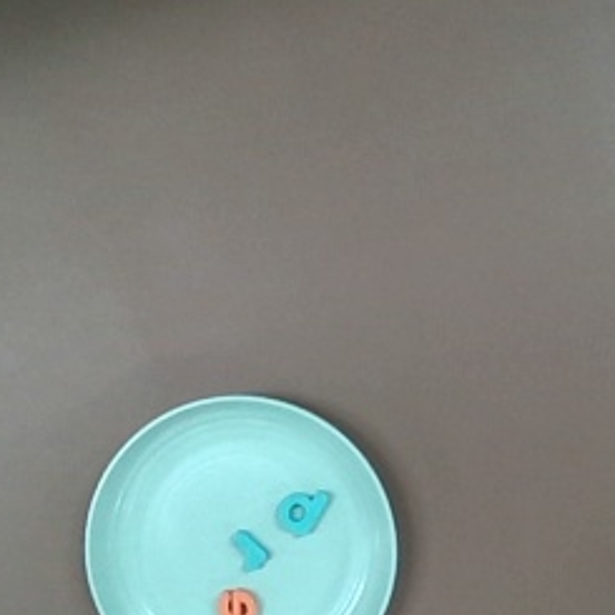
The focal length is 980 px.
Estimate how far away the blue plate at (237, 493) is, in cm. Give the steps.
Physical size ~ 19.7 cm
Opposite edges: (86, 550), (395, 550)
Size in pixels = 395 - 86 = 309 px
Depth = focal length * physical size / size in pixels = 980 * 19.7 / 309 = 62.5 cm
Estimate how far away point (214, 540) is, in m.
0.633
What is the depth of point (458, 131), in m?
0.611
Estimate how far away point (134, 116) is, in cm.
62.4
